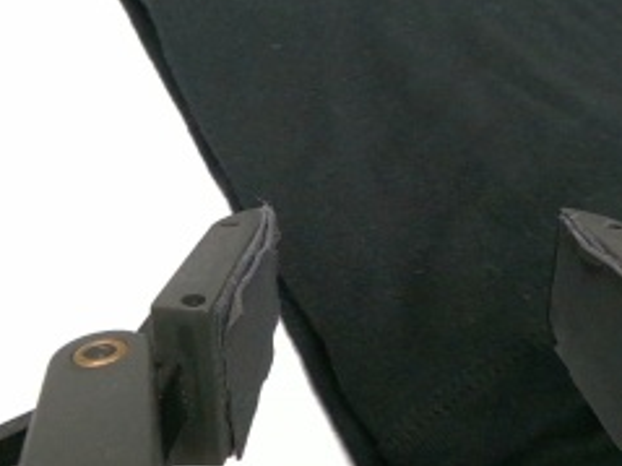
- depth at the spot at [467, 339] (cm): 12.6
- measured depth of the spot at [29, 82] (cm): 15.9
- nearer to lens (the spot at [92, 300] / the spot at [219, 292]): spot at [219, 292]
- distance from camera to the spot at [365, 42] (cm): 18.9
